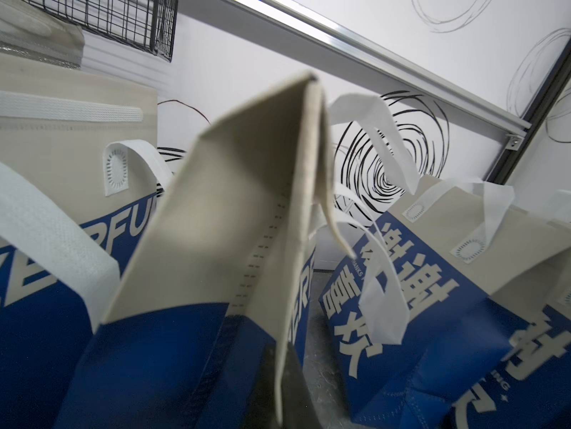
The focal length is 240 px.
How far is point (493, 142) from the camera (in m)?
0.619
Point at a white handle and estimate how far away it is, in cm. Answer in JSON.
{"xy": [0, 204], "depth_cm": 9.0}
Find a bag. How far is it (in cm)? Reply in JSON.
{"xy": [473, 273], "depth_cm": 23.4}
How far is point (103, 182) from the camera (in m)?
0.161
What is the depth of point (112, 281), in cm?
10.9
